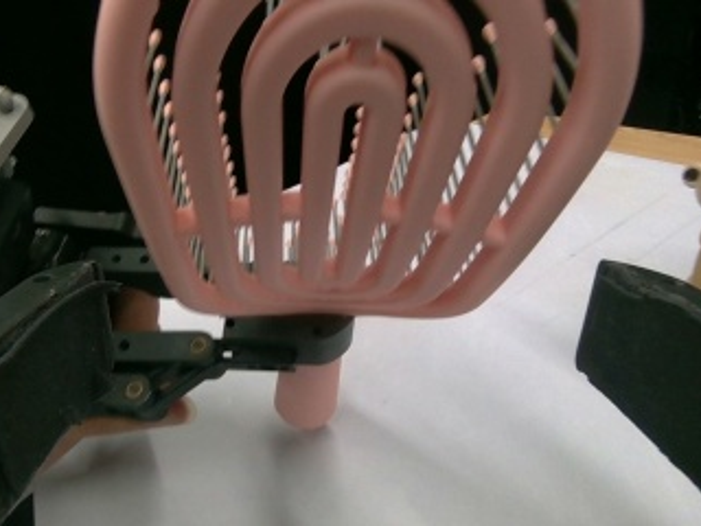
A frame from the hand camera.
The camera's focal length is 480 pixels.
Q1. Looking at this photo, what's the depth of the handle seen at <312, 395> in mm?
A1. 200 mm

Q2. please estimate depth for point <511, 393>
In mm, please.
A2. 243 mm

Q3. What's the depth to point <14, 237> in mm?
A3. 119 mm

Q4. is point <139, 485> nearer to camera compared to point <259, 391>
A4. Yes

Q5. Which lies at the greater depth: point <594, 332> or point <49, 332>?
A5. Point <594, 332>

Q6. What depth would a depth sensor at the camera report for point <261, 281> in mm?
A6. 102 mm

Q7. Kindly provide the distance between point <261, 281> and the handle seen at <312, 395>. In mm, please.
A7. 112 mm

